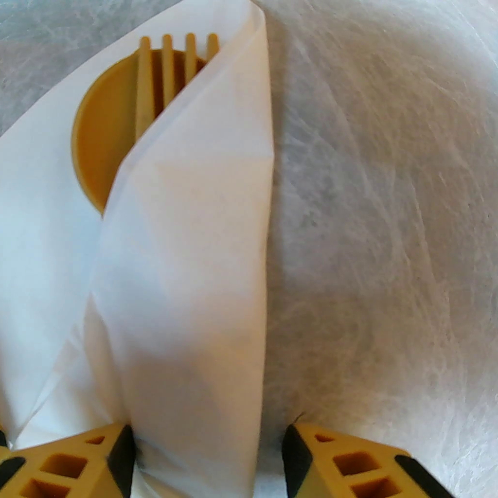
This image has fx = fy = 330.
1. If we only count the gripper's forward direction, how far is the fork located at (178,58) from the fingertips (cm)? Return JSON.
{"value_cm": 3.3}
2. lateral delta fingertips to the fork located at (178,58)
I need it in cm. Return JSON. Count right as positive.
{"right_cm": -0.8}
3. In image space from the wrist cam, does the gripper go up or down toward the fork located at (178,58)? Return JSON.
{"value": "up"}
